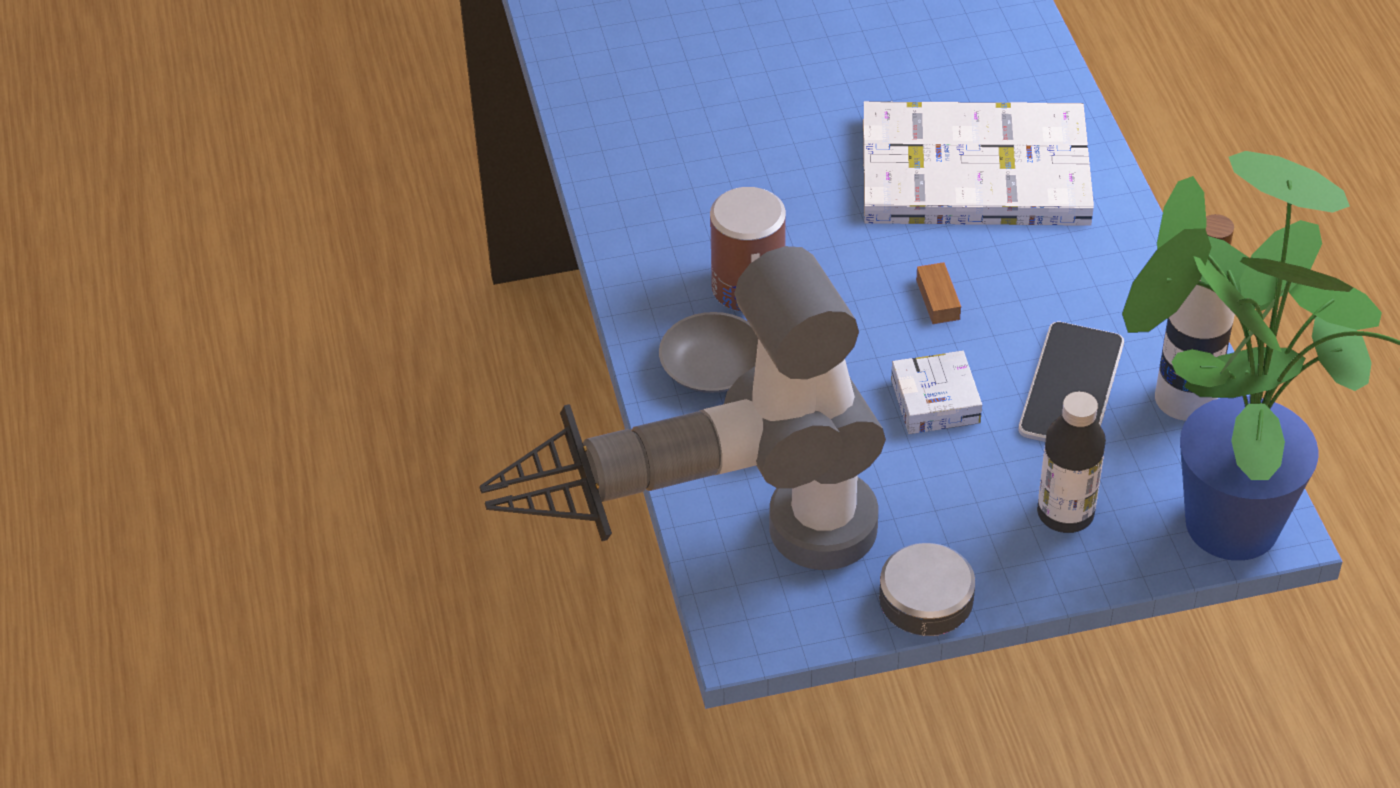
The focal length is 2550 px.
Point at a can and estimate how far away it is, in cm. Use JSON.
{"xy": [742, 236], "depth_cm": 246.9}
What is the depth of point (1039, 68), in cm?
278.9
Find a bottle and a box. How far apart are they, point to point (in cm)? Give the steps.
Bottle: pixel (1072, 466), depth: about 228.3 cm
Box: pixel (936, 392), depth: about 243.5 cm
Difference across the image: about 12.7 cm
Depth difference = 243.5 - 228.3 = 15.2 cm
Total distance = sqrt(difference across the image^2 + depth difference^2) = sqrt(12.7^2 + 15.2^2) = 19.8 cm
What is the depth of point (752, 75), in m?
2.791
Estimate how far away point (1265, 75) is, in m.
4.092
